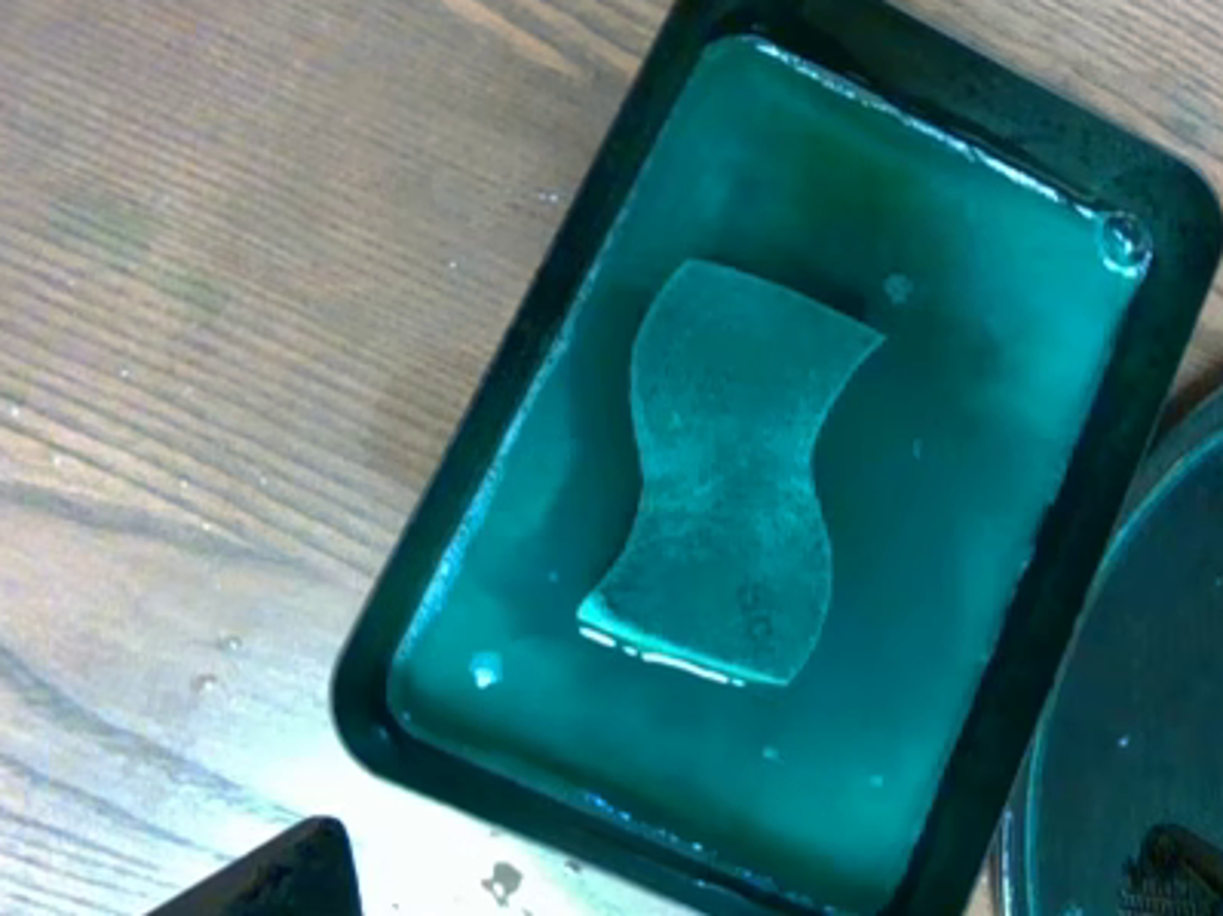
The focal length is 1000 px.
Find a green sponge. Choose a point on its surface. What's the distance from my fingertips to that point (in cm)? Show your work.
Where the fingertips would meet: pixel (733, 877), depth ≈ 9.5 cm
Green sponge: pixel (731, 476), depth ≈ 29.6 cm
Forward = object depth − fingertip depth = 29.6 − 9.5 = 20.1 cm
Right of the fingertips ≈ -0.3 cm
Down from the fingertips ≈ -4.8 cm
Total distance = √(forward² + right² + down²) = √(20.1² + (-0.3)² + (-4.8)²) = 20.7 cm
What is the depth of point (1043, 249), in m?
0.342
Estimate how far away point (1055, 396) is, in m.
0.339
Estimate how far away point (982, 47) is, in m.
0.351
